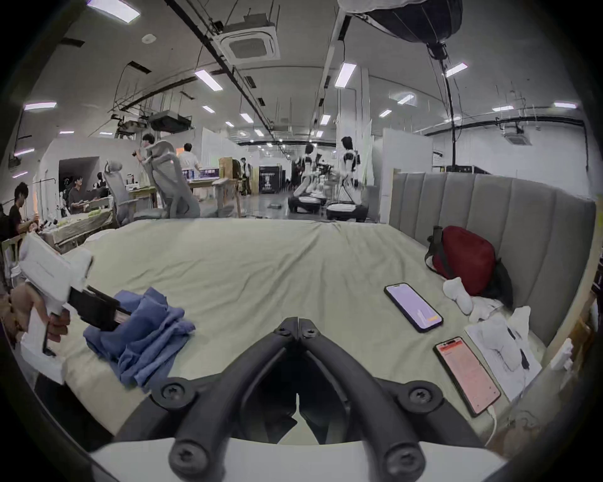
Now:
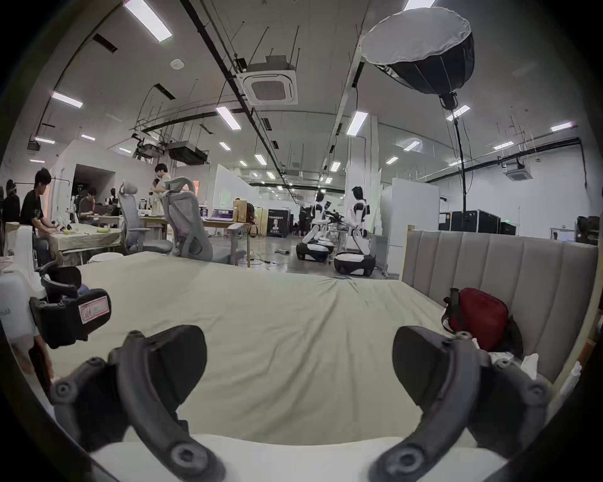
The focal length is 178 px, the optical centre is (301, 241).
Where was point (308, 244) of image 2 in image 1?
[300, 197]
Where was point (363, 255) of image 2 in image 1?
[354, 205]
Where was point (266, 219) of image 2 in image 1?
[257, 177]
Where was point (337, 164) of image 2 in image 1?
[327, 117]
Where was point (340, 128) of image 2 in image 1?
[328, 81]
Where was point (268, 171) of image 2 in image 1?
[255, 129]
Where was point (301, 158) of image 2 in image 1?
[290, 113]
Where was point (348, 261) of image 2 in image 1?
[340, 211]
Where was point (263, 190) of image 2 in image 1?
[253, 149]
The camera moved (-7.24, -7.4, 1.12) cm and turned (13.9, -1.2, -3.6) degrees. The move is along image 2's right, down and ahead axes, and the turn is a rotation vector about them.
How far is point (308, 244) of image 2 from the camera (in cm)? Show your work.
In image 1: (300, 197)
Lens distortion: small
Without the rotation = (300, 197) rotated by (-13.9, 1.2, 3.6) degrees = (305, 241)
Disparity in x = 305 − 308 = -3 px, too small to triangulate
Estimated depth ≈ 383.0 cm
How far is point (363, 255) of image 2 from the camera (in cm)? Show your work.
In image 1: (354, 205)
Lens distortion: small
Without the rotation = (354, 205) rotated by (-13.9, 1.2, 3.6) degrees = (358, 252)
Disparity in x = 358 − 363 = -5 px, too small to triangulate
Estimated depth ≈ 290.3 cm
